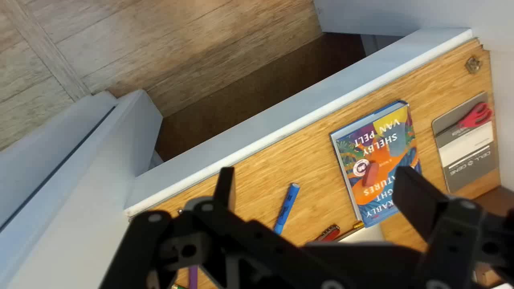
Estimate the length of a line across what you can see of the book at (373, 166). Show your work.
Actual span ≈ 16.5 cm
Endpoints: (343, 176), (417, 152)
Span in the image = sqrt((417 - 343)^2 + (176 - 152)^2) = 78 px
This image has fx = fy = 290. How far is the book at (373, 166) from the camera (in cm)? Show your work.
Depth = focal length * actual span / span in the image = 290 * 16.5 / 78 = 61.3 cm
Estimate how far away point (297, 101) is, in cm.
64.7
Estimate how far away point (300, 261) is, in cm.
7.9
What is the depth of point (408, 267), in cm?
8.6
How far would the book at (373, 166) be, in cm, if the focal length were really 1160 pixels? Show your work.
Depth = focal length * actual span / span in the image = 1160 * 16.5 / 78 = 245.4 cm
